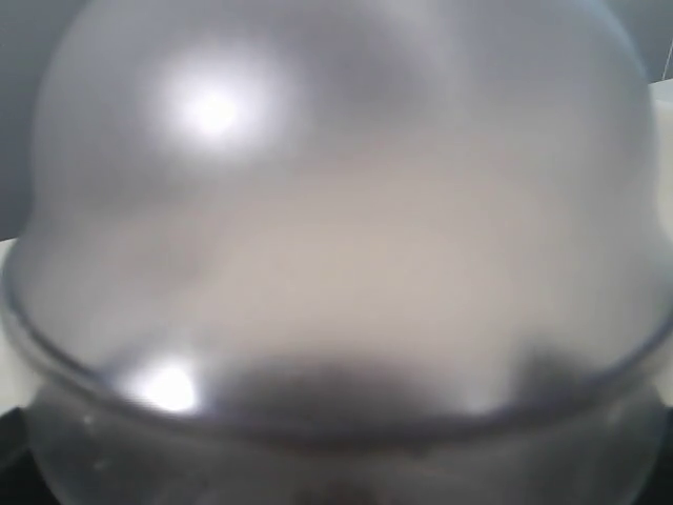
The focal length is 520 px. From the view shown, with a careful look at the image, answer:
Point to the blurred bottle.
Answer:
(337, 242)

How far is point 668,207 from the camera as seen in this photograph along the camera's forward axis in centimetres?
49.4

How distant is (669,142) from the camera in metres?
0.648
